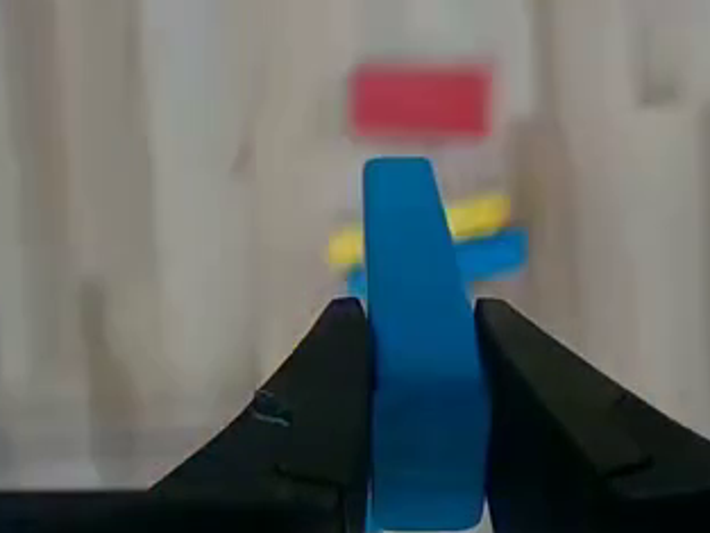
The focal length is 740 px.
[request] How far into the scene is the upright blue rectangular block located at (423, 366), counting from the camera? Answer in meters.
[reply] Around 0.087 meters.
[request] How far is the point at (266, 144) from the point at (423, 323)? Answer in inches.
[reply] That's roughly 10.2 inches.
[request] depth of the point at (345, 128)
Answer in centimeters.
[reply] The camera is 33.5 centimeters from the point at (345, 128).
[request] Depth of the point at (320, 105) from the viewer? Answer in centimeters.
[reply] Close to 33.5 centimeters.
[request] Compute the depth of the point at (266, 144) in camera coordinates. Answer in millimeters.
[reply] The camera is 340 millimeters from the point at (266, 144).
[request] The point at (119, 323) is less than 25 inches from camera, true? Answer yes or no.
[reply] Yes.
